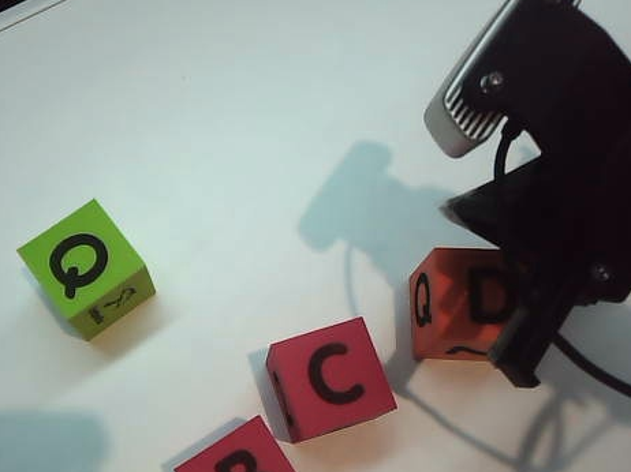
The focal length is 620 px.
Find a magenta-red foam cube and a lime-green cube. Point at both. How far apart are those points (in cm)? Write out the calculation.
Magenta-red foam cube: pixel (327, 374), depth ~ 31.6 cm
Lime-green cube: pixel (93, 274), depth ~ 33.3 cm
Gap in the image plane ~ 13.3 cm
Depth gap = 33.3 - 31.6 = 1.7 cm
Straight-line distance = sqrt(gap in the image plane**2 + depth gap**2) = sqrt(13.3**2 + 1.7**2) = 13.4 cm
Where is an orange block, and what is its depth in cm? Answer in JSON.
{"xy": [463, 291], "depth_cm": 32.6}
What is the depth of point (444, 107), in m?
0.23
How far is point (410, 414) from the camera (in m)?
0.36
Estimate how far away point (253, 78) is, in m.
0.42
